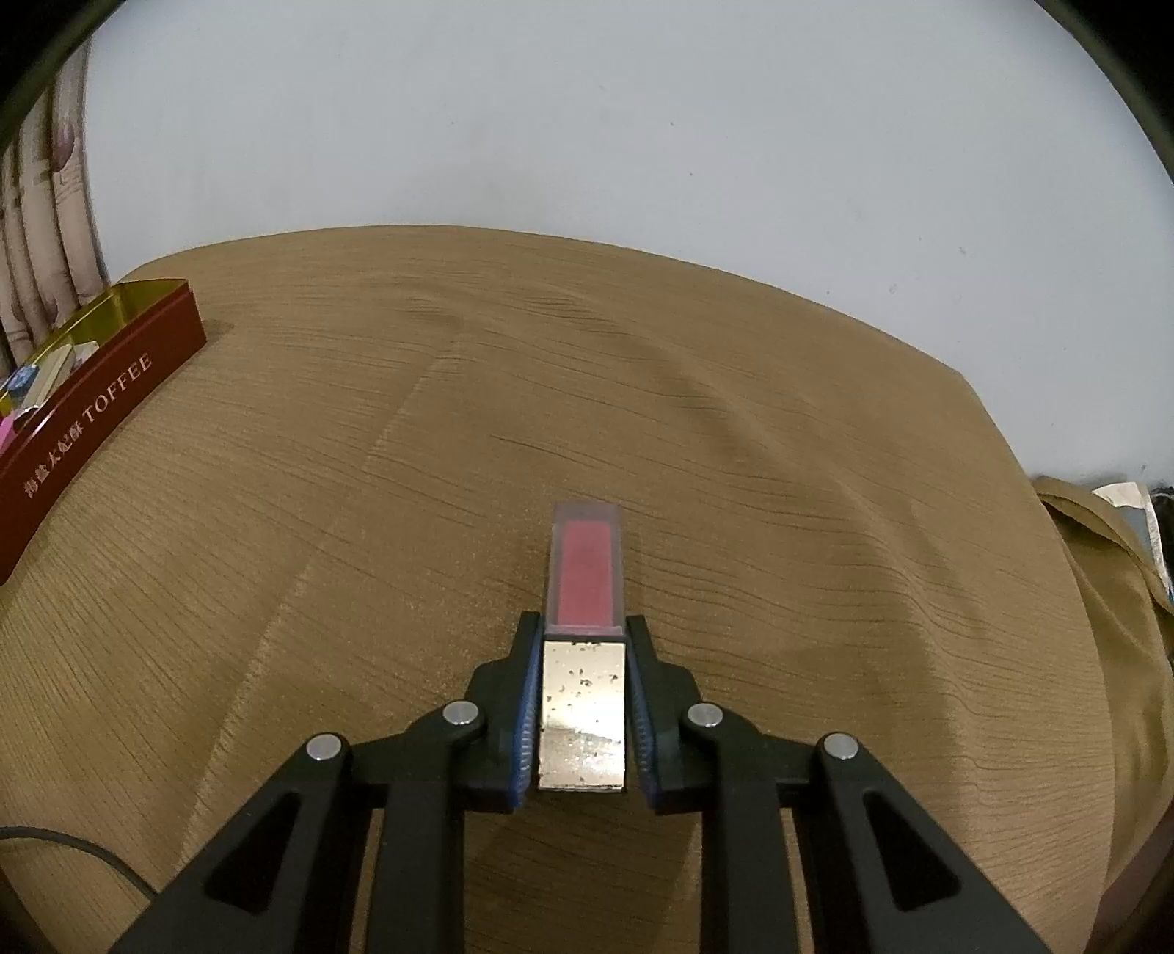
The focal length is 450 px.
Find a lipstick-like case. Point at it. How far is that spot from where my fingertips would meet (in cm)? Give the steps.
Where the fingertips would meet: pixel (588, 623), depth ≈ 12.9 cm
Lipstick-like case: pixel (584, 572), depth ≈ 11.6 cm
Forward = object depth - fingertip depth = 11.6 - 12.9 = -1.3 cm
Right of the fingertips ≈ -0.1 cm
Down from the fingertips ≈ -1.8 cm
Straight-line distance = sqrt(forward^2 + right^2 + down^2) = sqrt((-1.3)^2 + (-0.1)^2 + (-1.8)^2) = 2.2 cm
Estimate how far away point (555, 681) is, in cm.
9.7
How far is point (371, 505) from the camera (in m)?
0.149
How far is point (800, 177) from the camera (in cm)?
27.1
